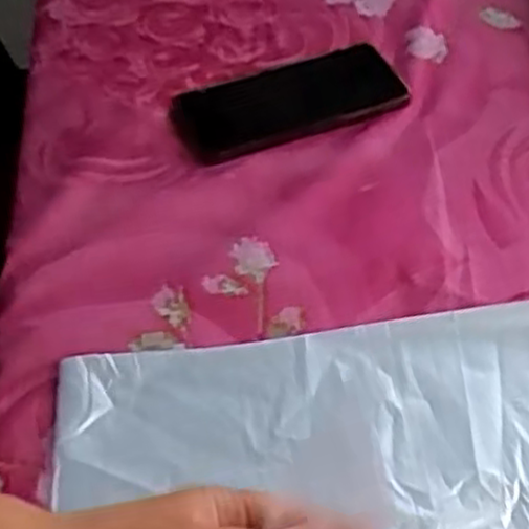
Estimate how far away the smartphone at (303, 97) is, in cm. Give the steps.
Opposite edges: (176, 135), (397, 73)
True span across the line of sight ≈ 17.3 cm
Span in the image = √((397 − 176)² + (135 − 73)²) = 230 px
Focal length ≈ 800 px
Depth = focal length × true span / span in the image = 800 × 17.3 / 230 = 60.2 cm
